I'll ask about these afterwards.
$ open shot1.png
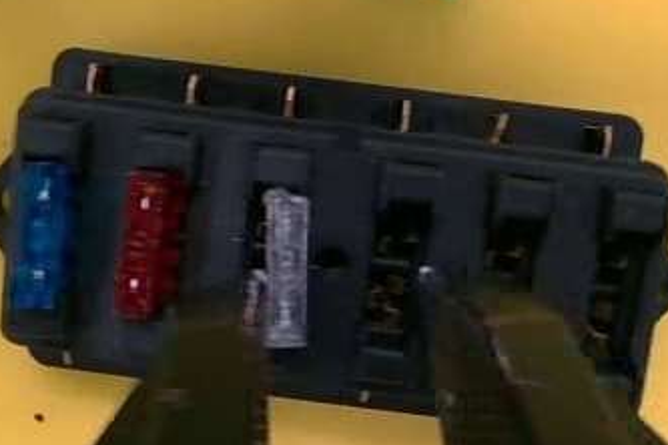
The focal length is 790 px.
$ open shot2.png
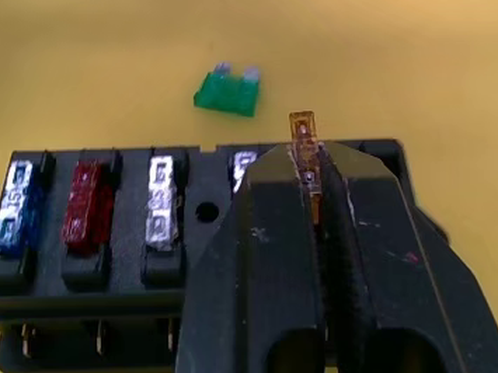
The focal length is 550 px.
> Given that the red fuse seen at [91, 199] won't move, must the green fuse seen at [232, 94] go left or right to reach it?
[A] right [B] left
[B] left
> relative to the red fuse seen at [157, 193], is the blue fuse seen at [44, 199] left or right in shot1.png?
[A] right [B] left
[B] left
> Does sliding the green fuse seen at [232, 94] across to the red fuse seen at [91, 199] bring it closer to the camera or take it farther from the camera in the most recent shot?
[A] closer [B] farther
[A] closer
